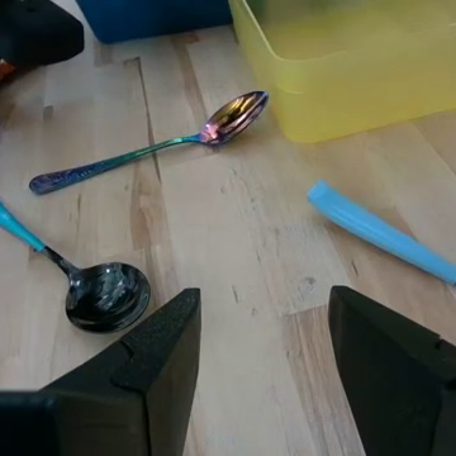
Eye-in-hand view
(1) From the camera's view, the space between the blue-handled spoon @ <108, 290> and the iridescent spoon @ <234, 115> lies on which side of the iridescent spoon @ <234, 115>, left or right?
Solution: left
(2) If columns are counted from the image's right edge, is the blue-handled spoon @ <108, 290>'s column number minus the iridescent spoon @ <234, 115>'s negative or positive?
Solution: positive
